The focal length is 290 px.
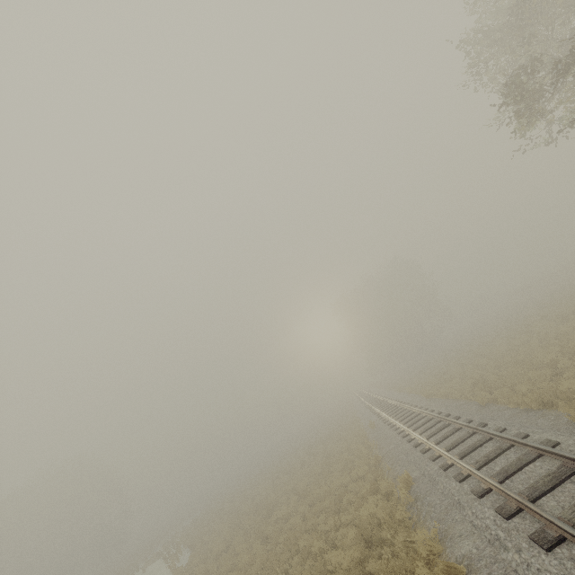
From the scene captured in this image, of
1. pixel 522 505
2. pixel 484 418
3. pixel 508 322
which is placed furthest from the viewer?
pixel 508 322

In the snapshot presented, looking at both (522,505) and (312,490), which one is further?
(312,490)

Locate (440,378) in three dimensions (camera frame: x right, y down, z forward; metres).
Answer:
(12.65, 7.53, 23.75)

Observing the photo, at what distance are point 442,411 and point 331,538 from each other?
8.70 meters

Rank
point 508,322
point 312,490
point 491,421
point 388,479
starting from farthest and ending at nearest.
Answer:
point 508,322
point 312,490
point 388,479
point 491,421

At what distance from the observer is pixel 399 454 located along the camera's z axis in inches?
548

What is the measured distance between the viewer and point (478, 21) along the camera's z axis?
14.3 meters

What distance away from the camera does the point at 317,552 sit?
33.3ft

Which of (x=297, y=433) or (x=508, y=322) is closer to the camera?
(x=508, y=322)

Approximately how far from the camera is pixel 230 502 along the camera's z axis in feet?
103

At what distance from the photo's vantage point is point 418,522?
841 centimetres

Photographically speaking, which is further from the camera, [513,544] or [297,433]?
[297,433]

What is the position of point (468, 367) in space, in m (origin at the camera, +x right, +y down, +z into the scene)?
(14.11, 6.20, 22.41)

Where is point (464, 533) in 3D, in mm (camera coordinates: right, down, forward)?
(4099, 5706, 6676)

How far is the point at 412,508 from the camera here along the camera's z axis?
361 inches

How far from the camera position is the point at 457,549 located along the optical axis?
6359 mm

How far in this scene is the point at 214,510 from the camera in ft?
106

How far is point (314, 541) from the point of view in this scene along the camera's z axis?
1036 centimetres
